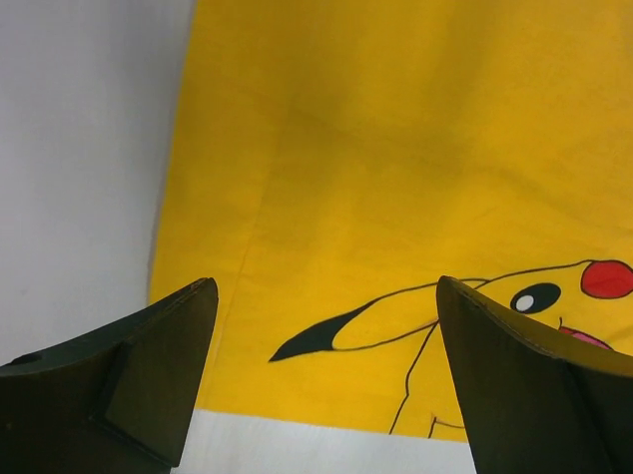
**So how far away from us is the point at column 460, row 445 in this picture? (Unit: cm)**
30.7 centimeters

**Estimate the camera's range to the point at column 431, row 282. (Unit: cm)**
21.9 centimeters

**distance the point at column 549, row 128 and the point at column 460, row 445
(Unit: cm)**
25.3 centimeters

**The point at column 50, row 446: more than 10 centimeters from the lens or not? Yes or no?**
No

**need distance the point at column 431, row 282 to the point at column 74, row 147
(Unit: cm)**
18.8 centimeters

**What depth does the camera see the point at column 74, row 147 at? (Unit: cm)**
16.7 centimeters

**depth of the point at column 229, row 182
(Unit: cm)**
17.9 centimeters

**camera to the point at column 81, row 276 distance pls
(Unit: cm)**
20.0 centimeters

